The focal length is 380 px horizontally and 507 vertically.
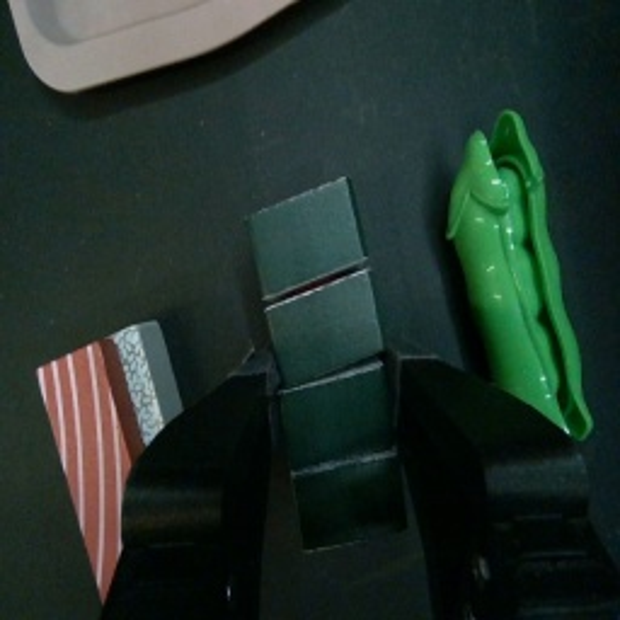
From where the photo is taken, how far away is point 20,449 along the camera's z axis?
16.1 centimetres

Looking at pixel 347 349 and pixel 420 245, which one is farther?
pixel 420 245

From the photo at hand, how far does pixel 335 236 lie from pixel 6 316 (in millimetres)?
145

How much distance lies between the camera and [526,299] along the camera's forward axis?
0.136m

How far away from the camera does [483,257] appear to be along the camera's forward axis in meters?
0.137

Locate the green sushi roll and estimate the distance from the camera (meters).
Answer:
[323,291], 0.121 meters

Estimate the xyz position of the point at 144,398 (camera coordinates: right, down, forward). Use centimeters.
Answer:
(-6.2, 2.5, 14.0)

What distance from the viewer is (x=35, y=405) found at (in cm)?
16.1

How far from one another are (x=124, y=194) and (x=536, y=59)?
0.588 ft

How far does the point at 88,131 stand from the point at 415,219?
14.2cm

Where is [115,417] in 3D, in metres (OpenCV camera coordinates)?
(-0.068, 0.028, 0.130)

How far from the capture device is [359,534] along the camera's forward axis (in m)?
0.120

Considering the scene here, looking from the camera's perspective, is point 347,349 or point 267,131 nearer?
point 347,349

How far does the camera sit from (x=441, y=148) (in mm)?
159

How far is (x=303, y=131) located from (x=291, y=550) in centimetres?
13.2

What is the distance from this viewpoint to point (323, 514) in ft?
0.397

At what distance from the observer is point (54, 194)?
161 millimetres
